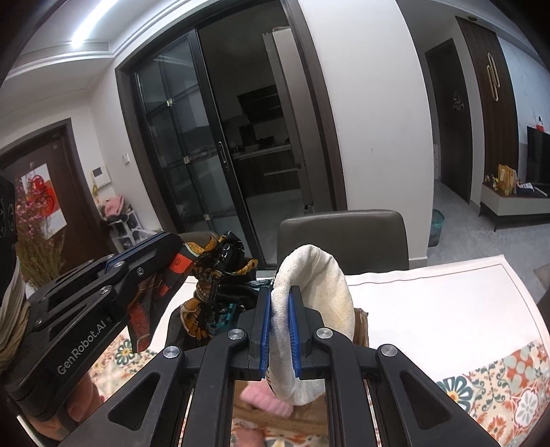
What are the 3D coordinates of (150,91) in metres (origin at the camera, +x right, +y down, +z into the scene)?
(-1.042, -1.184, 1.179)

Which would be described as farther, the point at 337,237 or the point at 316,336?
the point at 337,237

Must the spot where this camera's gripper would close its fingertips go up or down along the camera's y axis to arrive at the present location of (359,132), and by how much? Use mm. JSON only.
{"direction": "up", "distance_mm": 614}

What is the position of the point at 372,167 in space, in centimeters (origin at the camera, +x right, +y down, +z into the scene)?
(54.7, -40.0, 109.6)

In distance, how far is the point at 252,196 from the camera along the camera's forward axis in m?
3.545

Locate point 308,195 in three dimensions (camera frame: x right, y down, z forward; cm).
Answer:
(22.8, -31.2, 155.0)

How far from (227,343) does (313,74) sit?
49.20 inches

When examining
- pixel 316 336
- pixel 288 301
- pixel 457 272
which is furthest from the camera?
pixel 457 272

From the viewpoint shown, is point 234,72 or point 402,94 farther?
point 234,72

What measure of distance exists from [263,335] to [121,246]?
2.276 metres

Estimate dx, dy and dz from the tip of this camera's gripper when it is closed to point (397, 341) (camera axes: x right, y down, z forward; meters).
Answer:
(0.219, 0.156, 0.181)

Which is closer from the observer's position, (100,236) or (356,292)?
(356,292)

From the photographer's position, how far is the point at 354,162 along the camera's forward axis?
111.0 cm

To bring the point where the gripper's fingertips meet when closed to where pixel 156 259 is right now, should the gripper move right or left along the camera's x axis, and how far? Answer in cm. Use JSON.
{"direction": "left", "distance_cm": 7.8}

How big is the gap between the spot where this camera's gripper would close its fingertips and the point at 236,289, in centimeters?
4.1

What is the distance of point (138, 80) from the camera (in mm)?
1122

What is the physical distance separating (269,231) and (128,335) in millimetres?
2039

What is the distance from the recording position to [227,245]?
0.163 m

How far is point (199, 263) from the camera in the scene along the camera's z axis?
0.515ft

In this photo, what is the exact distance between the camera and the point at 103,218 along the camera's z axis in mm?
1518

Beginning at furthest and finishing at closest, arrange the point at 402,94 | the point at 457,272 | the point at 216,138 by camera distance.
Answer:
the point at 216,138 → the point at 402,94 → the point at 457,272

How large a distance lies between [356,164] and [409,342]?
1040 mm

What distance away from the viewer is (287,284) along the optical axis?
4.50 inches

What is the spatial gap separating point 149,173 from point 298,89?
137.2 cm

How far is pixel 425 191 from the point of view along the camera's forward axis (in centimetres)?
106.2

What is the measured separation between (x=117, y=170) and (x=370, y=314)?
2.197 metres

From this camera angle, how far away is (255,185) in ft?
11.260
